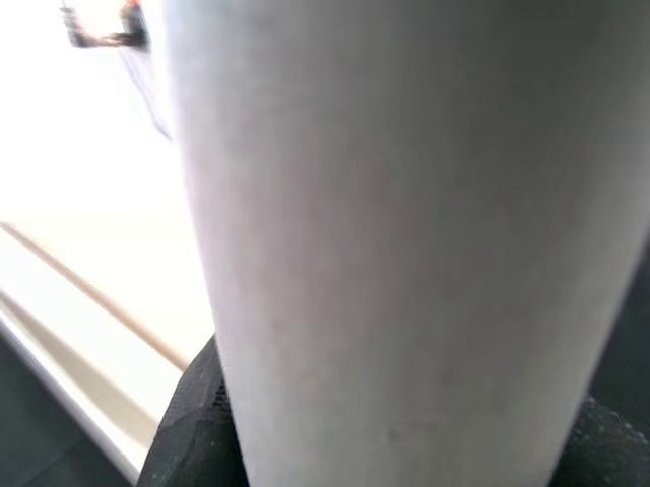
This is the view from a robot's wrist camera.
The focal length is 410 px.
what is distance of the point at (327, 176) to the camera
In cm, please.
4.4 cm
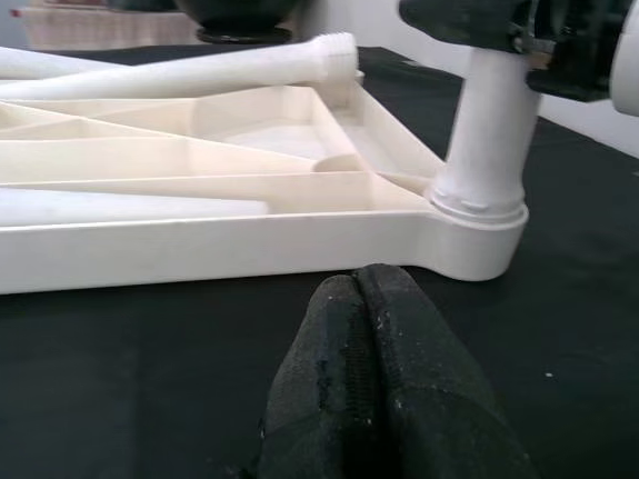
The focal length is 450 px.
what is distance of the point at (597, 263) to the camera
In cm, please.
27.5 cm
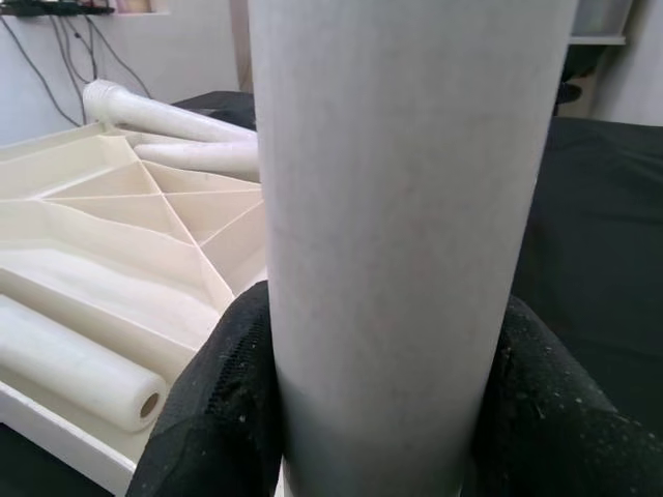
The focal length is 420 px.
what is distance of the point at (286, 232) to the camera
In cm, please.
5.6 cm
